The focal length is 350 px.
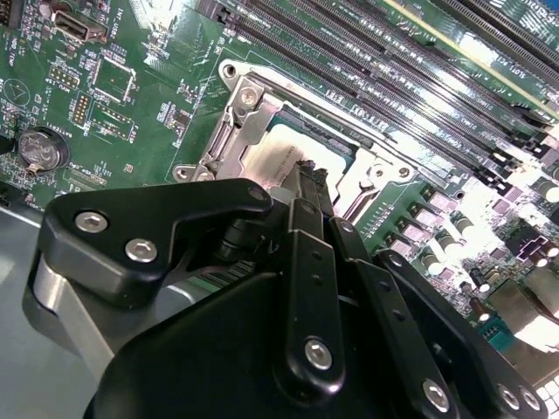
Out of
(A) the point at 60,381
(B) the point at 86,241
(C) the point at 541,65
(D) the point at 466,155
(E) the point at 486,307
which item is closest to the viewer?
(B) the point at 86,241

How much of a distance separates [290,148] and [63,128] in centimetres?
11.2

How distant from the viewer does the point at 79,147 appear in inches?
6.76

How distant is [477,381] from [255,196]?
7.8cm

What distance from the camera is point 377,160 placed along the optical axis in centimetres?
16.0

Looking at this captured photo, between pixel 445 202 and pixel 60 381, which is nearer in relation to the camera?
pixel 445 202

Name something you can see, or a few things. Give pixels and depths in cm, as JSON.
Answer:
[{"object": "cpu cover", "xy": [239, 117], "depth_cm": 15.5}]

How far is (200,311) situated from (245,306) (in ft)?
0.035

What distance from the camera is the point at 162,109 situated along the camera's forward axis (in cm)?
16.1

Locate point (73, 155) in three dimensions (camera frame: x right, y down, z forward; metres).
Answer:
(-0.104, -0.026, 0.174)

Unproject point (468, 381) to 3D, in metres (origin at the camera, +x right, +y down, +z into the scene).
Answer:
(0.047, 0.043, 0.084)

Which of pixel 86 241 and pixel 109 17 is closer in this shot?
pixel 86 241

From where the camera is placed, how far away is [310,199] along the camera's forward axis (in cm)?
13.6

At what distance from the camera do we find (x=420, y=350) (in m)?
0.076

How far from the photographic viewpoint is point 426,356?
0.245 ft

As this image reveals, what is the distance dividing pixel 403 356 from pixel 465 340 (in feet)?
0.105

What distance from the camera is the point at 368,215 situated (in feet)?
0.586

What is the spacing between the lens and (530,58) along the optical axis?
13.3 cm
